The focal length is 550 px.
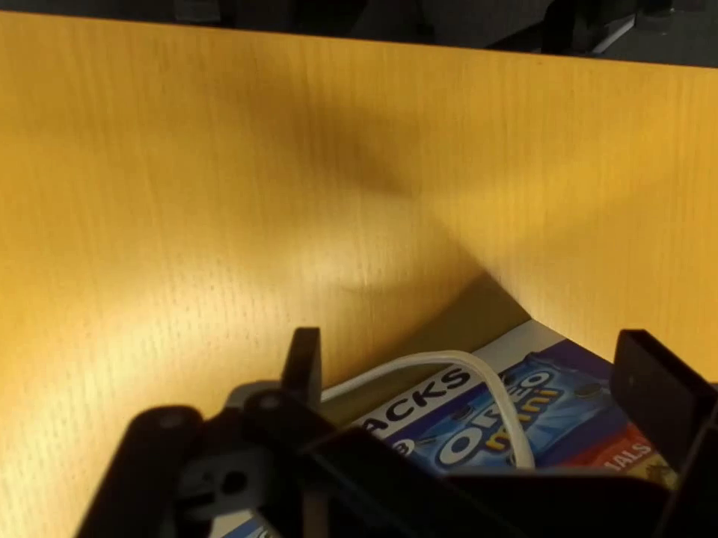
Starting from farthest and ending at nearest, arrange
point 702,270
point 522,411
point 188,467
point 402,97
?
point 702,270 > point 402,97 > point 522,411 > point 188,467

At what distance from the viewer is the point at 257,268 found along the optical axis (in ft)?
0.953

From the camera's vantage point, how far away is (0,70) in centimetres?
25.3

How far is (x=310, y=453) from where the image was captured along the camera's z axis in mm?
92

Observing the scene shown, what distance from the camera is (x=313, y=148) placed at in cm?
28.0

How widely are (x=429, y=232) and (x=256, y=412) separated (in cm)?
20.2

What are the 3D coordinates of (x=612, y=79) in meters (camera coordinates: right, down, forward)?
(0.135, -0.101, 0.291)

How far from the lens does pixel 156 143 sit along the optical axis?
0.883 ft

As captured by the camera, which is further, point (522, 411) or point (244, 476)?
point (522, 411)

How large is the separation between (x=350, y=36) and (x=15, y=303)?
216 millimetres

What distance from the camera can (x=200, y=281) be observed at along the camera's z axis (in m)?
0.288

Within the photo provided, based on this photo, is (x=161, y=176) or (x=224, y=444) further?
(x=161, y=176)

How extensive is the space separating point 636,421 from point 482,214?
0.556ft

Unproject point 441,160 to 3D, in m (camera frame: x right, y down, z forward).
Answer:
(0.044, -0.057, 0.290)

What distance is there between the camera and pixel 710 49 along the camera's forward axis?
299 millimetres

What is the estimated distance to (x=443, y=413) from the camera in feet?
0.879

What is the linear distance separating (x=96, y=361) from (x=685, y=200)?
0.336 metres

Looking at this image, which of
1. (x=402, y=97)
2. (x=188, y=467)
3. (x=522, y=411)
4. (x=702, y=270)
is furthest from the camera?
(x=702, y=270)

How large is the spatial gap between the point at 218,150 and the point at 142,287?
81 mm

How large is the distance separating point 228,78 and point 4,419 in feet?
0.696

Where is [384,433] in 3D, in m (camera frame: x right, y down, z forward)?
(0.013, 0.083, 0.275)

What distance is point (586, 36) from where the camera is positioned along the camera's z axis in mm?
294

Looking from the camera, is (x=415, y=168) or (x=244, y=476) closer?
(x=244, y=476)
